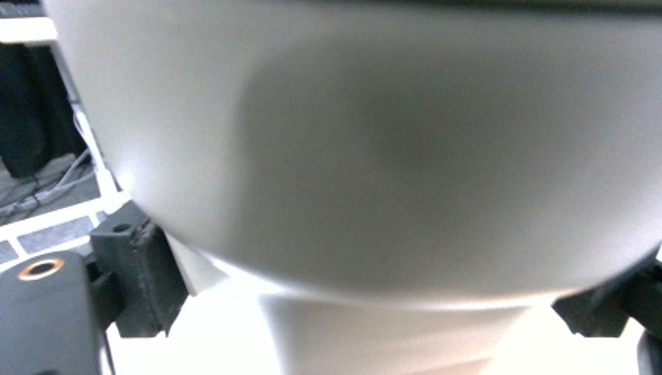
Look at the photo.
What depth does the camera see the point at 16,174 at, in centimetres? 157.9 cm
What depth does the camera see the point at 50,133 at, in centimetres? 165.3 cm
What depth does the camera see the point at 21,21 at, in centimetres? 107.4 cm
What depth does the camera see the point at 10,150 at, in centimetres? 151.9 cm
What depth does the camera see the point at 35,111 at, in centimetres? 153.1 cm
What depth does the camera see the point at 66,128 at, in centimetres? 163.9 cm
